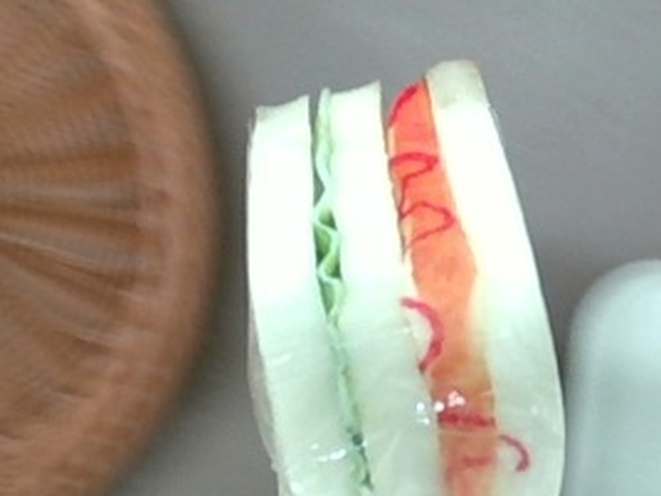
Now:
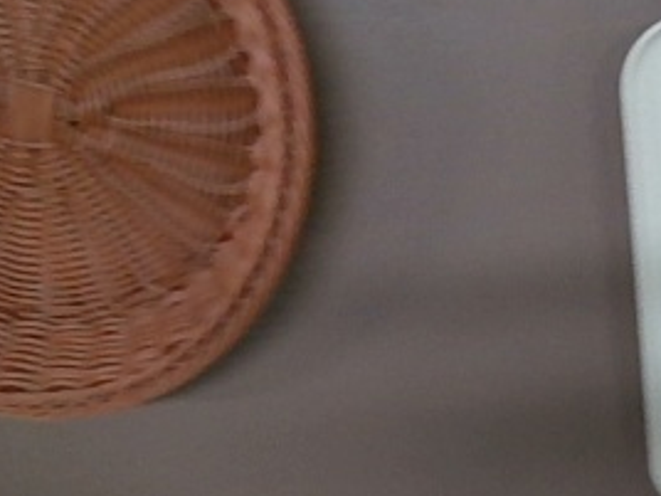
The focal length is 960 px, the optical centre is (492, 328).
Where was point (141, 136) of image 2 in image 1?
[9, 253]
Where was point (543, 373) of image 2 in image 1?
out of view
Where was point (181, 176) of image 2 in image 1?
[44, 309]
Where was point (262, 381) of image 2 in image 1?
out of view
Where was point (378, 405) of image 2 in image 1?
out of view
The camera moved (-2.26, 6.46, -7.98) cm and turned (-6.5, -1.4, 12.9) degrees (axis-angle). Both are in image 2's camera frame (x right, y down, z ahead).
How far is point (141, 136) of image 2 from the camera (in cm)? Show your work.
In image 1: (9, 253)
Lens distortion: small
With the camera's turn undone = (9, 253) rotated by (6.5, 1.4, -12.9) degrees = (17, 252)
Parallax in x = 17 - 141 = -124 px
Pixels from centre = 17 - 492 = -475 px
Depth = (focal length * move right - pixels from centre * move ahead) / parallax = (960 * (-2.26) - (-475) * (-7.98)) / (-124) = (-2169.6 - 3790.5) / (-124) = -5960.1 / (-124) = 48.1 cm
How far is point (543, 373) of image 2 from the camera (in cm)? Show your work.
In image 1: out of view, so can't triangulate
Depth ~ 52.1 cm
